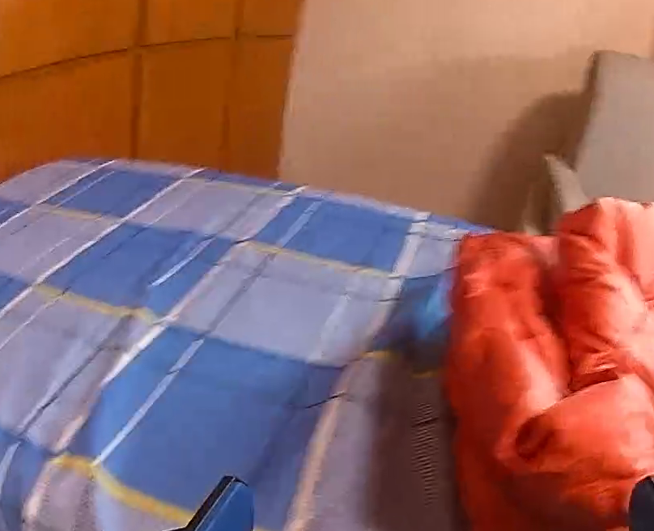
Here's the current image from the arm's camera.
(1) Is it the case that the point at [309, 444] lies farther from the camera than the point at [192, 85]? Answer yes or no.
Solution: No
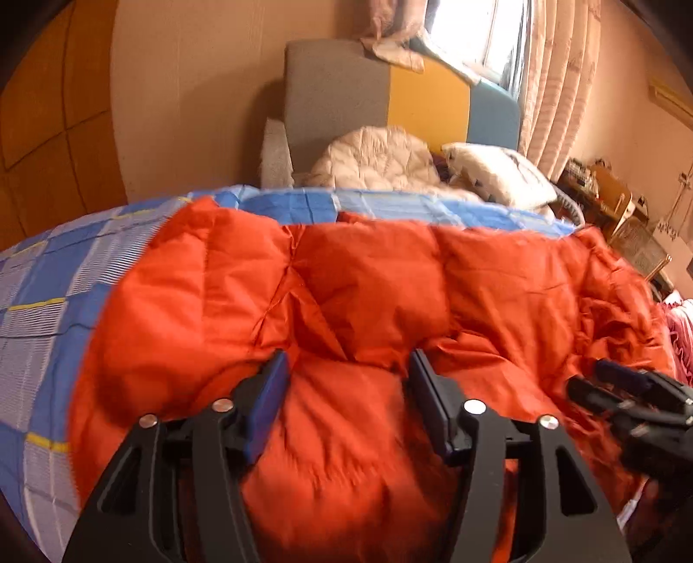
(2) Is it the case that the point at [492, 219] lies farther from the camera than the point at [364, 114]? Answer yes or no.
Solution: No
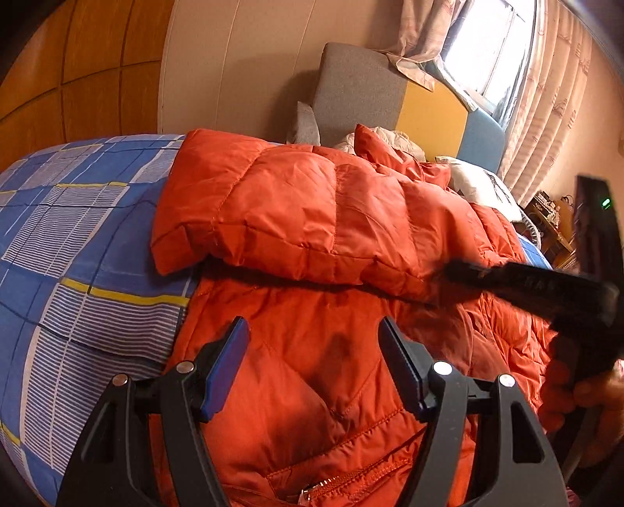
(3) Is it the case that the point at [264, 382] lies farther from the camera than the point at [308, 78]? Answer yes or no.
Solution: No
